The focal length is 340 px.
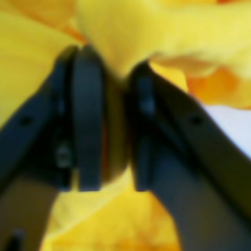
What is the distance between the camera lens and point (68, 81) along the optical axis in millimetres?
95

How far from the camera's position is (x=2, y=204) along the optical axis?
0.208 feet

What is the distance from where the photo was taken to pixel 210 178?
6.8cm

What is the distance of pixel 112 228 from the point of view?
193mm

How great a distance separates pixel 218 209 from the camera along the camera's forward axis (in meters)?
0.065

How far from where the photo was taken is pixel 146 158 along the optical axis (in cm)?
9.5

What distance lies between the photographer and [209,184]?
6.7 centimetres

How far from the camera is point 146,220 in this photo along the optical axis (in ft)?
0.610
